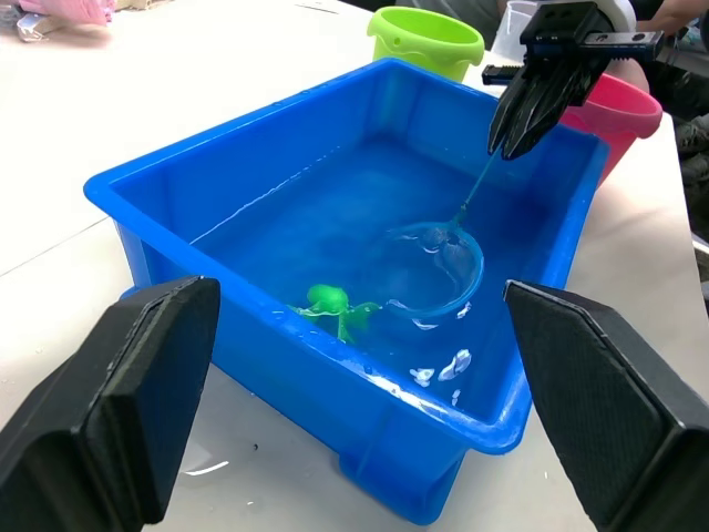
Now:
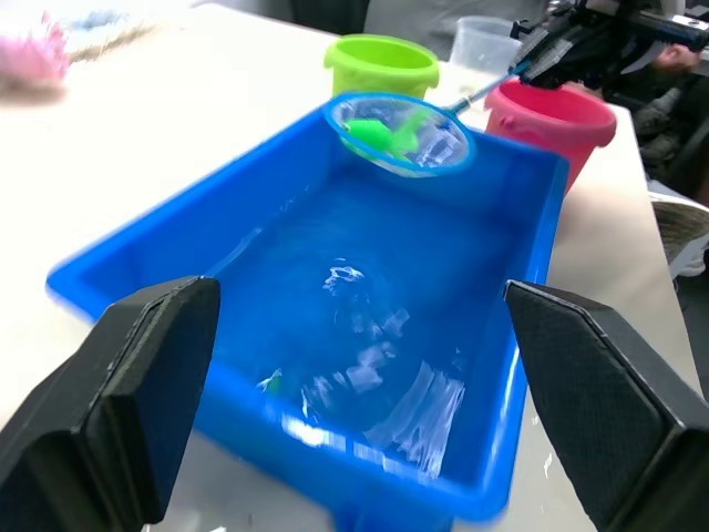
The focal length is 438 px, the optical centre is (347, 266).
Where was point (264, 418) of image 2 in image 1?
[285, 336]
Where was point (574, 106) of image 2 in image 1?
[619, 95]
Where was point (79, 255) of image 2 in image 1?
[116, 171]
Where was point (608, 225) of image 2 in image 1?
[639, 223]
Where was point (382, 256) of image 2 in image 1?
[408, 222]
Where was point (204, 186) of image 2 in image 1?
[241, 126]
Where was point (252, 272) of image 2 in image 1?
[278, 221]
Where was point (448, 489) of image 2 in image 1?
[463, 416]
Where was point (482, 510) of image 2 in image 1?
[495, 445]
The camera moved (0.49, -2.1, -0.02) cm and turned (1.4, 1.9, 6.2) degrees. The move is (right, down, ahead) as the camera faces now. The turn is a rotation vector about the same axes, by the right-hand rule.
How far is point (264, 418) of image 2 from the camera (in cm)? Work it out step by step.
In image 1: (285, 336)
Lens distortion: small
Corrected for the turn = (285, 336) rotated by (-1.4, -1.9, -6.2) degrees = (278, 355)
Parallax in y = 355 − 418 = -63 px
Pixels from centre = 355 − 266 = 89 px
Depth = (focal length × move down − pixels from centre × move ahead) ÷ parallax = (438 × (-2.1) − 89 × (-0.02)) ÷ (-63) = (-919.8 − (-1.78)) ÷ (-63) = -918.02 ÷ (-63) = 14.6 cm
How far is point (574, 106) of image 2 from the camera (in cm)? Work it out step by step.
In image 1: (619, 95)
Lens distortion: too large to triangulate
Depth by eye ≈ 43.2 cm
